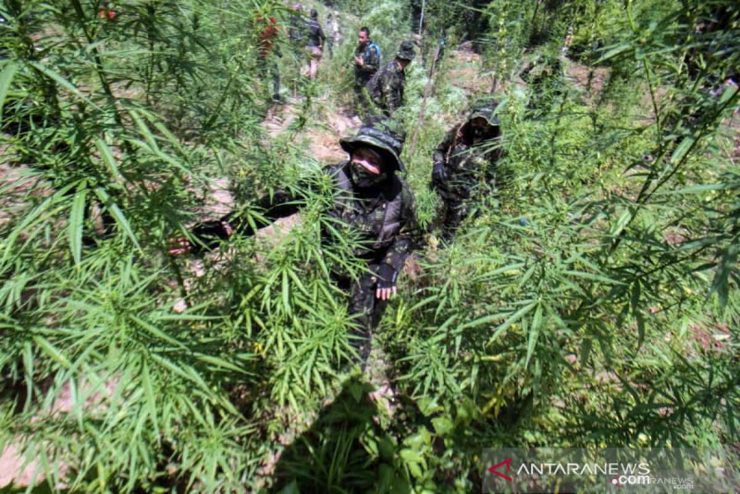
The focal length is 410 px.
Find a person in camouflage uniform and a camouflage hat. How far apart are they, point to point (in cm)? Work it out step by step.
Person in camouflage uniform: at (354, 210), depth ~ 189.9 cm
Camouflage hat: at (378, 142), depth ~ 184.0 cm
Gap in the image plane ~ 31.8 cm
Depth gap = 189.9 - 184.0 = 5.9 cm
Total distance = sqrt(gap in the image plane**2 + depth gap**2) = sqrt(31.8**2 + 5.9**2) = 32.3 cm
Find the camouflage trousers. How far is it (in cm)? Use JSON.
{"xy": [362, 309], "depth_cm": 206.1}
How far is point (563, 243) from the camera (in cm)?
129.0
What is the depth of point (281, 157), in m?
1.56
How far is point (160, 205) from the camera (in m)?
1.25
